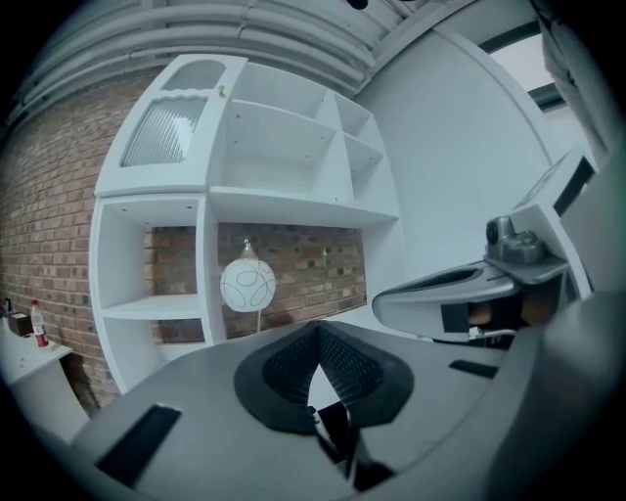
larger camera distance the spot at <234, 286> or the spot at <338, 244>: The spot at <338, 244>.
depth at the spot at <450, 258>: 61.7cm.
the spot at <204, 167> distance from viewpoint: 24.9cm.
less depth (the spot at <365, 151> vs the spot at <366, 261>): The spot at <365, 151>.
